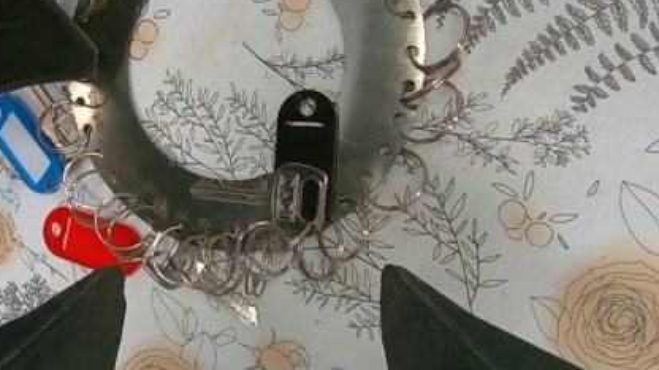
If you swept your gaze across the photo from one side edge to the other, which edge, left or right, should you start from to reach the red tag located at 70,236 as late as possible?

right

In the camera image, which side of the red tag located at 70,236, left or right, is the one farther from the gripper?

left

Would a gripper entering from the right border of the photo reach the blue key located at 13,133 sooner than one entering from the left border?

no

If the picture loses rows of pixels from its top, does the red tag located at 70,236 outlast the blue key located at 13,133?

yes

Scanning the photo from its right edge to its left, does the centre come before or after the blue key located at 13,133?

before

